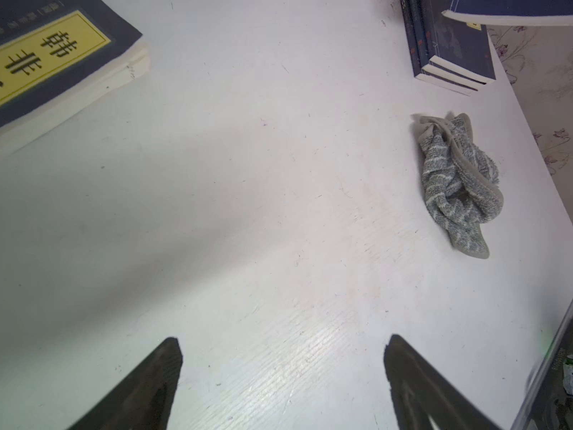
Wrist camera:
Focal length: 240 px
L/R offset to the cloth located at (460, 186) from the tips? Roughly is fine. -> Right: 0.21 metres.
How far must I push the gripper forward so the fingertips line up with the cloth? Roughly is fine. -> 0.20 metres.
